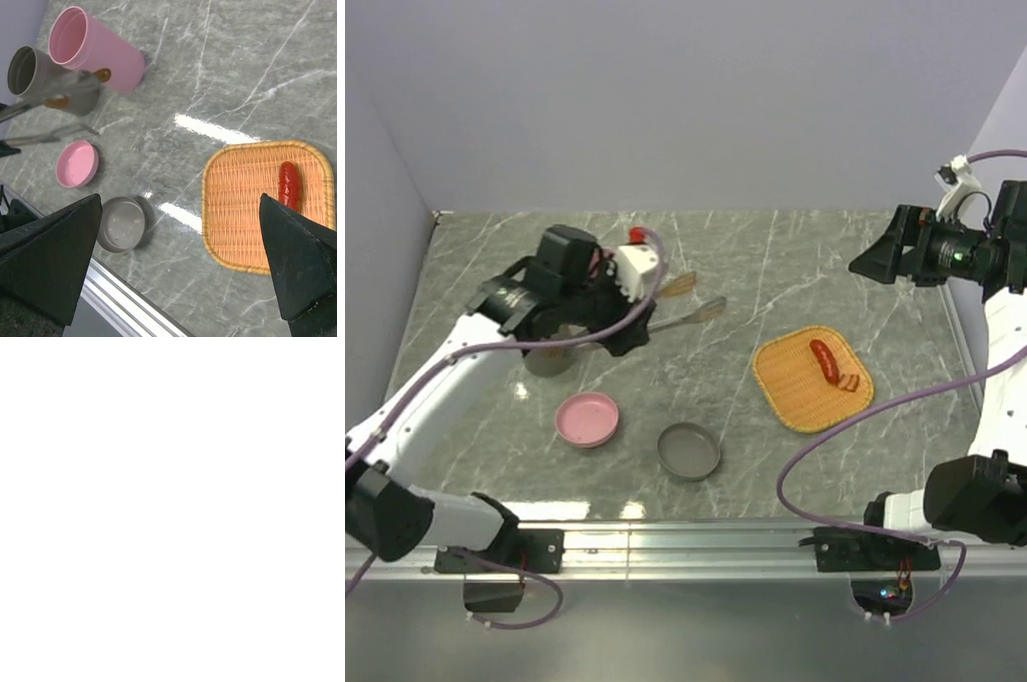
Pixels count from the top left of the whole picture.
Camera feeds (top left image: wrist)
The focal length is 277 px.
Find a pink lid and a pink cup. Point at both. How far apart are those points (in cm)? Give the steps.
Pink lid: pixel (76, 164), depth ≈ 65.0 cm
Pink cup: pixel (100, 53), depth ≈ 49.2 cm
Difference in the image plane ≈ 22.4 cm
Depth difference = 65.0 − 49.2 = 15.8 cm
Straight-line distance = √(difference in the image plane² + depth difference²) = √(22.4² + 15.8²) = 27.4 cm
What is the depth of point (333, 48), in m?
0.417
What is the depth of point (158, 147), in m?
0.553
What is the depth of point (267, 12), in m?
0.473
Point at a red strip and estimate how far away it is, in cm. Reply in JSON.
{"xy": [288, 184], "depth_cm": 39.3}
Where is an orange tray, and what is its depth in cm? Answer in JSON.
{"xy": [239, 211], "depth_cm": 44.9}
